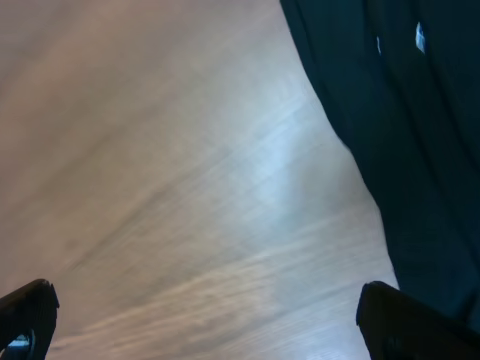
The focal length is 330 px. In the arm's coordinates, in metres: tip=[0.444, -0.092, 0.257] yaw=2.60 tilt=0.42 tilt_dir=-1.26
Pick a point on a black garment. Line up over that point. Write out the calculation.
Black garment: pixel (428, 110)
Going straight down, the gripper lands at: (288, 174)
Gap right in the picture ≈ 0.116 m
Gap up in the picture ≈ 0.065 m
Picture right, in the arm's axes = (cos(yaw), sin(yaw)) = (cos(2.60), sin(2.60)) = (-0.857, 0.516)
Picture up, in the arm's axes = (-sin(yaw), cos(yaw)) = (-0.516, -0.857)
Move = gap right × picture right + gap up × picture up = 0.116 × (-0.857, 0.516) + 0.065 × (-0.516, -0.857) = (-0.133, 0.004) m
New position = tip + move = (0.444, -0.092) + (-0.133, 0.004) = (0.311, -0.088) m
Distance to move = √((-0.133)² + 0.004²) = 0.133 m
Lined up before the move (within 0.02 m)? 0.133 ≥ 0.02, so no
